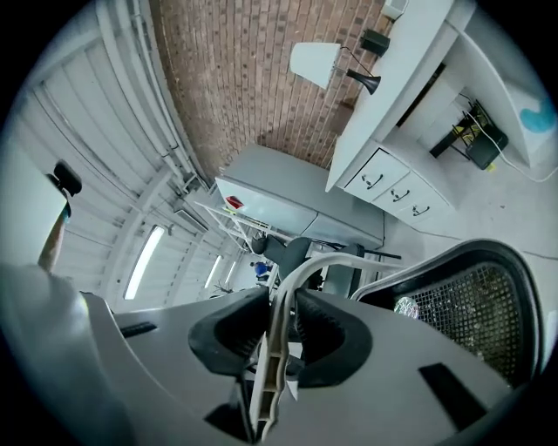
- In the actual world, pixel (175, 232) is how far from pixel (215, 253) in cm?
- roughly 220.8 centimetres
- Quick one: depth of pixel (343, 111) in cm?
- roughly 63.8 centimetres
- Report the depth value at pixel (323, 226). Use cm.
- roughly 103.5 centimetres
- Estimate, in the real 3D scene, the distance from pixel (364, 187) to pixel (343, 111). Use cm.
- roughly 53.2 centimetres
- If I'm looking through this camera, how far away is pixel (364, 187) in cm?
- roughly 60.4 centimetres
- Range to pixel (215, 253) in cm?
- roughly 440.2 centimetres
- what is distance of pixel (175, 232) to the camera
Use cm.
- roughly 238.4 centimetres
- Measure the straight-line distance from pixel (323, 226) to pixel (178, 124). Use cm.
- roughly 209.5 centimetres
